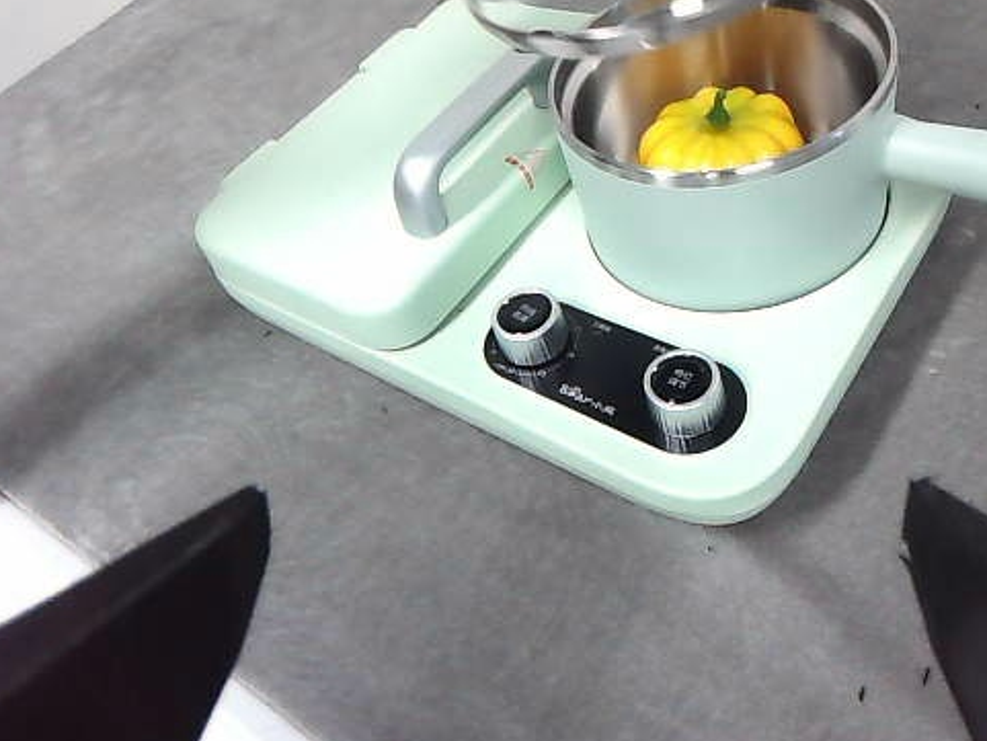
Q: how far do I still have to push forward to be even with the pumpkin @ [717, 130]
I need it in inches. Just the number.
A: 13.4
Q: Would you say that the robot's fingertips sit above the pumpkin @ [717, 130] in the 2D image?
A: no
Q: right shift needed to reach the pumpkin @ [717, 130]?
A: yes
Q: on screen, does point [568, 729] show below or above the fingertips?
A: below
